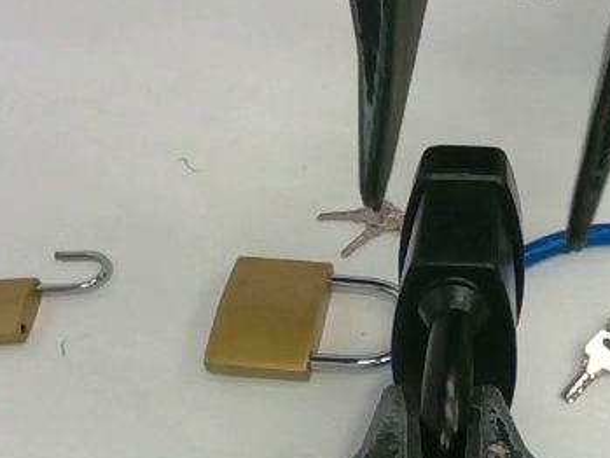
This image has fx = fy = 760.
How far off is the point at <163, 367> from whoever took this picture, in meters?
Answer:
0.388 m
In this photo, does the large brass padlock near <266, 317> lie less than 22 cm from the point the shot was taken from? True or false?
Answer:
False
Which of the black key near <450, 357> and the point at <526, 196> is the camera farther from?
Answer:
The point at <526, 196>
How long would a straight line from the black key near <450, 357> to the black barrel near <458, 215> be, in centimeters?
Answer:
3.6 cm
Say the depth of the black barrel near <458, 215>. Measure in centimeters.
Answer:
15.3 cm
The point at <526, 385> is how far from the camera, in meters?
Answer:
0.343 m
